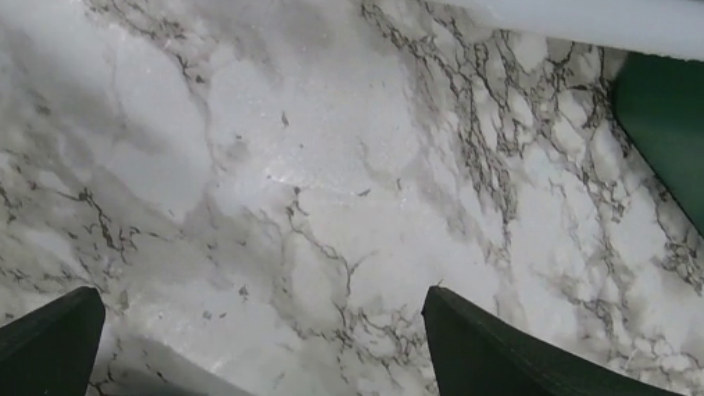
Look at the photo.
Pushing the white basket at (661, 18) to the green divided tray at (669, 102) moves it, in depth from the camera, farther
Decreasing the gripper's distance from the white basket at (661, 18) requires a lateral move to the right.
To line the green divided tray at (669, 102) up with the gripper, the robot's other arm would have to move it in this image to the left.
